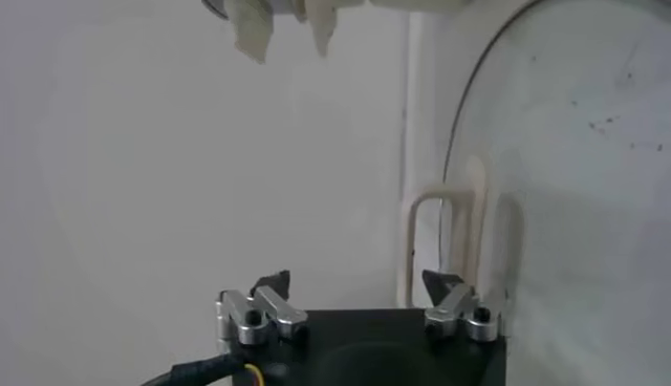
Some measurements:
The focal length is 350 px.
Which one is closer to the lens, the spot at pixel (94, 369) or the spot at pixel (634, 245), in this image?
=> The spot at pixel (634, 245)
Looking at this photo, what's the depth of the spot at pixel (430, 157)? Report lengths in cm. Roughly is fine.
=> 44 centimeters
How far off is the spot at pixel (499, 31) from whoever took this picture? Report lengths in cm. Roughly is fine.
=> 23 centimeters
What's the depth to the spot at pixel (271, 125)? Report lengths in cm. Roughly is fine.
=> 63 centimeters
